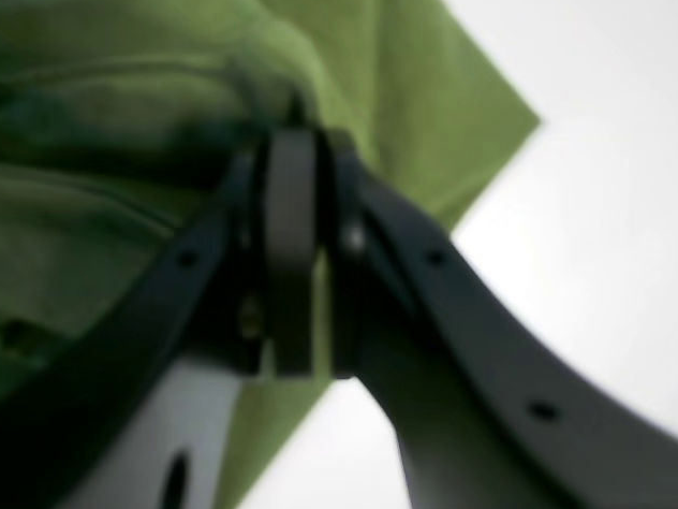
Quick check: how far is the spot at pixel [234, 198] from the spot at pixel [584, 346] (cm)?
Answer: approx. 17.2 centimeters
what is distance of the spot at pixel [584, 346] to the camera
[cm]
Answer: approx. 22.5 centimeters
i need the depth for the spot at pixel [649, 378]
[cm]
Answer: approx. 23.2 centimeters
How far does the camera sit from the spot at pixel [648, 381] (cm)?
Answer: approx. 23.2 centimeters
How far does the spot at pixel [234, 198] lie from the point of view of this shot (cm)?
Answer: approx. 9.7 centimeters
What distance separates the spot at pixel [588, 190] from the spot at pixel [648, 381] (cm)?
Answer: approx. 7.8 centimeters
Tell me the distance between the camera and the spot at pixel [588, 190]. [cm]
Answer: approx. 21.4 centimeters
